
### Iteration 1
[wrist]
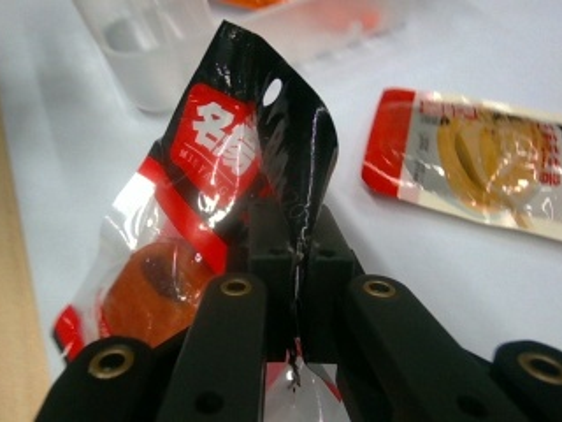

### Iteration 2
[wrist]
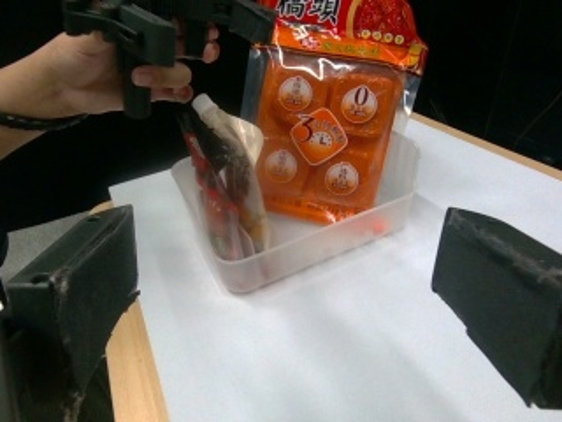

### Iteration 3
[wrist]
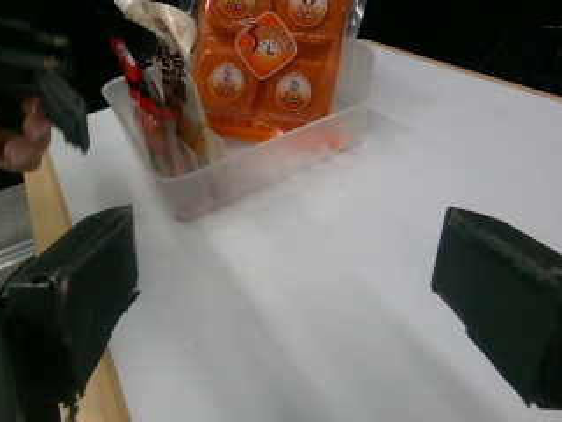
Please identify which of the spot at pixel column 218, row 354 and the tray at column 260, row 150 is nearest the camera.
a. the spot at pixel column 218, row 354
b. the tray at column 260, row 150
a
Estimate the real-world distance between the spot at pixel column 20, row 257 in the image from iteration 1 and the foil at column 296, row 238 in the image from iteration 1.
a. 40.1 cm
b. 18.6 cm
b
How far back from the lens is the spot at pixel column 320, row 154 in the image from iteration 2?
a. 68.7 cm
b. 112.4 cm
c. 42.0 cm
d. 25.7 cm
c
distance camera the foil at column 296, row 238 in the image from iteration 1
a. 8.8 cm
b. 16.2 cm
a
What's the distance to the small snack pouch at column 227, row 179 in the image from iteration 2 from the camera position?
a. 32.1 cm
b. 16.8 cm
a
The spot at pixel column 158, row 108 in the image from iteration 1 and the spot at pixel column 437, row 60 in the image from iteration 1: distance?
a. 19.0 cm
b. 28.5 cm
a
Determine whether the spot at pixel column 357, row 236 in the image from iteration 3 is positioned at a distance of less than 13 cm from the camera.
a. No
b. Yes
a
